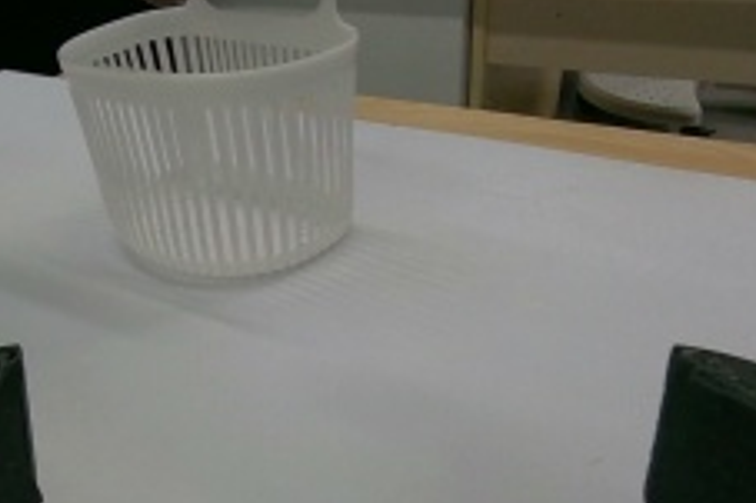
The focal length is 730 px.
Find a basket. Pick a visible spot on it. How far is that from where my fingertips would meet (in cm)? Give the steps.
Where the fingertips would meet: pixel (332, 374), depth ≈ 11.2 cm
Basket: pixel (211, 88), depth ≈ 27.4 cm
Forward = object depth - fingertip depth = 27.4 - 11.2 = 16.2 cm
Right of the fingertips ≈ -3.3 cm
Down from the fingertips ≈ -9.9 cm
Total distance = sqrt(forward^2 + right^2 + down^2) = sqrt(16.2^2 + (-3.3)^2 + (-9.9)^2) = 19.3 cm
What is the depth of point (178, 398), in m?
0.269
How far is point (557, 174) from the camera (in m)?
0.385
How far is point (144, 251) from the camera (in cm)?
34.4
